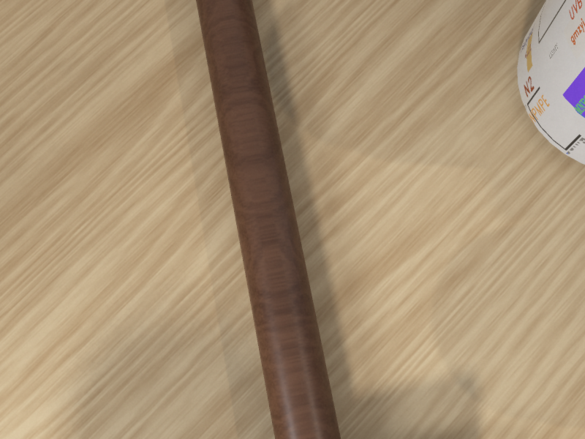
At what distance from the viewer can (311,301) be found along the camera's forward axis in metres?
0.288

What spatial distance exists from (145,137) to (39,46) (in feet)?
0.231

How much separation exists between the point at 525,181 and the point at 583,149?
27mm

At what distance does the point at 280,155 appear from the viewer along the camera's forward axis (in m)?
0.300

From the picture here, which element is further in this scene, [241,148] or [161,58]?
[161,58]

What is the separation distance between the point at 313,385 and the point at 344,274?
55 mm

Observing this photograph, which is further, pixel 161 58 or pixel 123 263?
pixel 161 58

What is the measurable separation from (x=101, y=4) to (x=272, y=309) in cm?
17.3

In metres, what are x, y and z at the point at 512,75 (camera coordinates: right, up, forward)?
(0.100, 0.065, 0.327)

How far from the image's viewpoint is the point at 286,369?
272 millimetres

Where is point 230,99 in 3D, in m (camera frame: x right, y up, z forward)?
(-0.026, 0.050, 0.301)

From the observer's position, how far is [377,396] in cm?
29.3

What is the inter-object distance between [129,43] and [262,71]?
7.1 cm

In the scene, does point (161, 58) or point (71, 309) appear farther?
point (161, 58)

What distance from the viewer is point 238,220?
294mm

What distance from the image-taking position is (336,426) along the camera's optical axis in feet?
0.902

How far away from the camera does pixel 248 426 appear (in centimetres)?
29.1

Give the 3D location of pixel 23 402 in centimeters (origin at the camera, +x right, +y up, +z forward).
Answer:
(-11.1, -7.5, 29.6)

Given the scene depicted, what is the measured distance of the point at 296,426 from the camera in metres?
0.267

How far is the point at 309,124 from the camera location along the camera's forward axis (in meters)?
0.324

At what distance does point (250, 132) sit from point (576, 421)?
0.176 m
